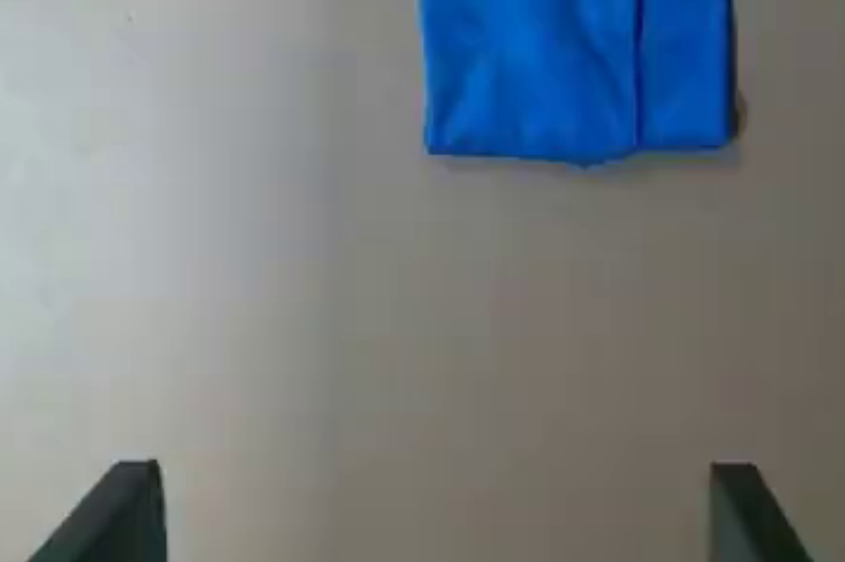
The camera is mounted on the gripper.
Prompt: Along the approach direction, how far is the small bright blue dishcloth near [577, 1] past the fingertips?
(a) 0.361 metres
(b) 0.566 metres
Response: (a)

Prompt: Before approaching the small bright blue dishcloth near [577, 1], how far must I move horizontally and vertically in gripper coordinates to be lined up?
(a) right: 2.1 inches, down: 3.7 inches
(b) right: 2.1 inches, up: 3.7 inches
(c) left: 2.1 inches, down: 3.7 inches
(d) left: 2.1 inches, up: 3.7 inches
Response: (b)

